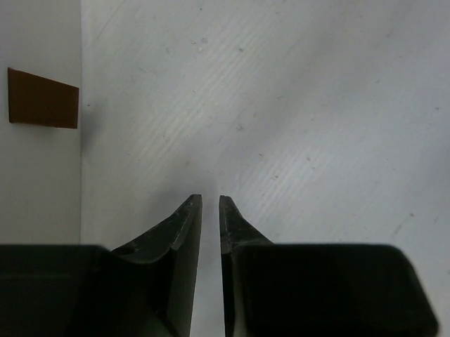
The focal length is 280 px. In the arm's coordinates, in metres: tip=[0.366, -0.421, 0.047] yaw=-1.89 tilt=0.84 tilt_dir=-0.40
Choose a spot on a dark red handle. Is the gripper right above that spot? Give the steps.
Dark red handle: at (43, 99)
Spot straight below the gripper: (208, 196)
Offset right in the image ≈ -0.071 m
Offset up in the image ≈ 0.048 m
Image right, in the arm's axes = (cos(yaw), sin(yaw)) = (cos(-1.89), sin(-1.89)) = (-0.314, -0.949)
Image up, in the arm's axes = (-sin(yaw), cos(yaw)) = (0.949, -0.314)
Move = offset right × image right + offset up × image up = -0.071 × (-0.314, -0.949) + 0.048 × (0.949, -0.314) = (0.068, 0.052) m
New position = tip + move = (0.366, -0.421) + (0.068, 0.052) = (0.434, -0.369) m
Distance to move = √(0.068² + 0.052²) = 0.086 m
Lined up (within 0.02 m)? 0.086 ≥ 0.02, so no
